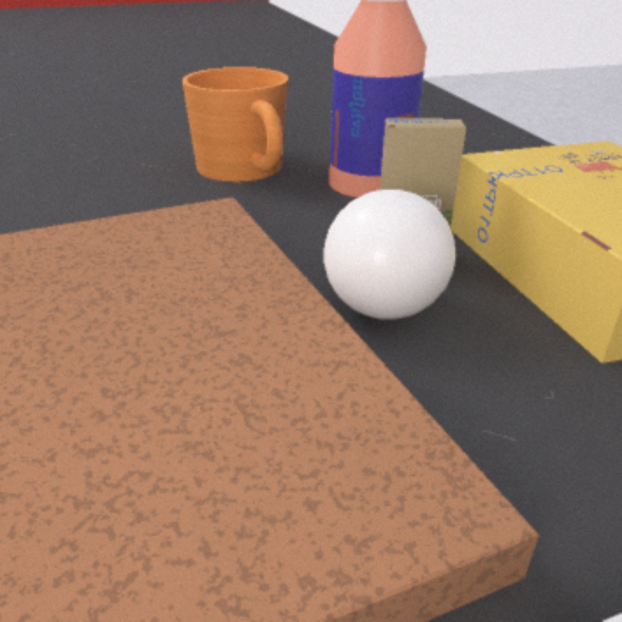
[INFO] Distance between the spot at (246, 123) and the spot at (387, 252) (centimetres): 19.7
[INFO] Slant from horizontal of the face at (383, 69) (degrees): 90
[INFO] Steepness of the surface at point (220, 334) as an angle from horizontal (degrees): 0
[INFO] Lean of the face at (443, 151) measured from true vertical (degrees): 0
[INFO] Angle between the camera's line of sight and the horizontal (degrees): 33
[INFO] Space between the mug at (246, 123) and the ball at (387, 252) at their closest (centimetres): 11.7
